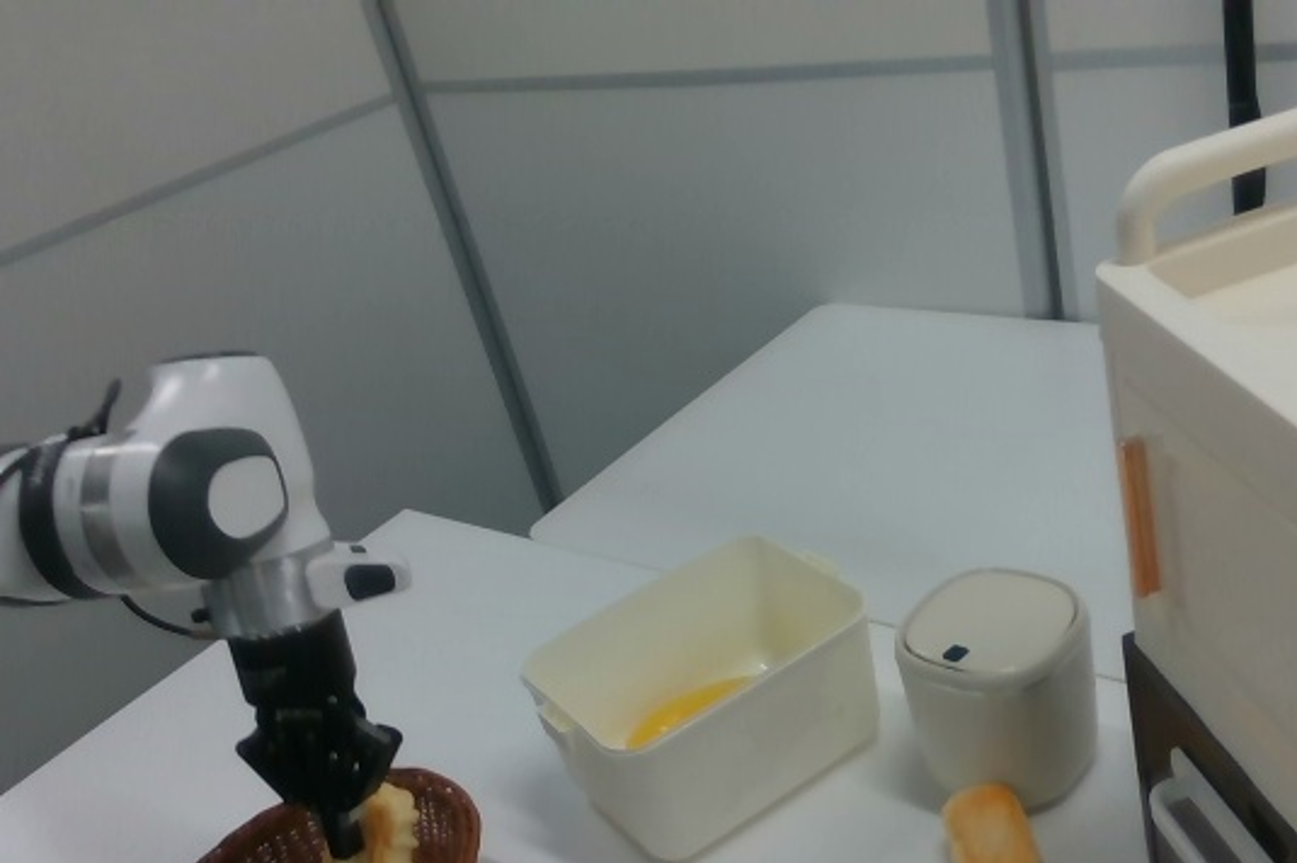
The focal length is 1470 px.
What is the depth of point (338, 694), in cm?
99.5
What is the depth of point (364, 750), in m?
0.997
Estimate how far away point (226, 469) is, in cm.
86.3
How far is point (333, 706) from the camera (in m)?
0.999
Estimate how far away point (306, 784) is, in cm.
102.5
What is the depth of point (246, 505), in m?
0.880
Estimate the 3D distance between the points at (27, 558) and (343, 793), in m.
0.269
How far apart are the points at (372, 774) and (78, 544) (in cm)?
25.3
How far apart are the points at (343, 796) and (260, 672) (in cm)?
11.1
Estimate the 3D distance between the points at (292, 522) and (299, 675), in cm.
10.3
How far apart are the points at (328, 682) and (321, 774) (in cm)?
7.1
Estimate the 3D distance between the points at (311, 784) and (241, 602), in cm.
15.1
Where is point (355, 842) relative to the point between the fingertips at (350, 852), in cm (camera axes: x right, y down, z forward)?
0.8, -0.9, -1.4
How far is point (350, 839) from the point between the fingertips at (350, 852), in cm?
1.9
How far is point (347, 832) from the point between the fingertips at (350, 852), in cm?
2.3
